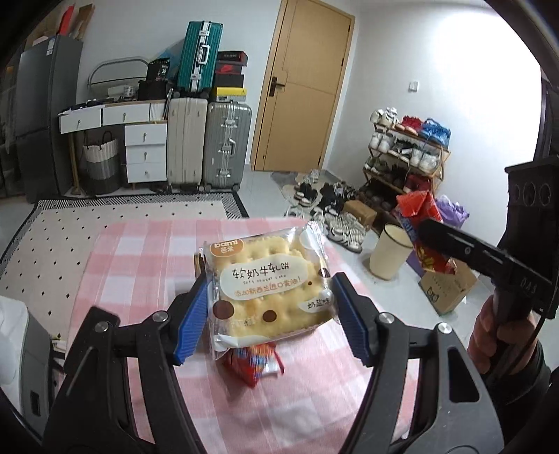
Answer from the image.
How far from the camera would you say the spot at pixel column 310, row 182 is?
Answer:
2.83 metres
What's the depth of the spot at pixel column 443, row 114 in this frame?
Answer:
1.51 metres
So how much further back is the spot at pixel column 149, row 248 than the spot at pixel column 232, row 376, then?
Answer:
0.25 metres
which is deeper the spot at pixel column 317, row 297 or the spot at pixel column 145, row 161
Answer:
The spot at pixel column 145, row 161
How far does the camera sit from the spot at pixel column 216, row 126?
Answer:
1.80 metres
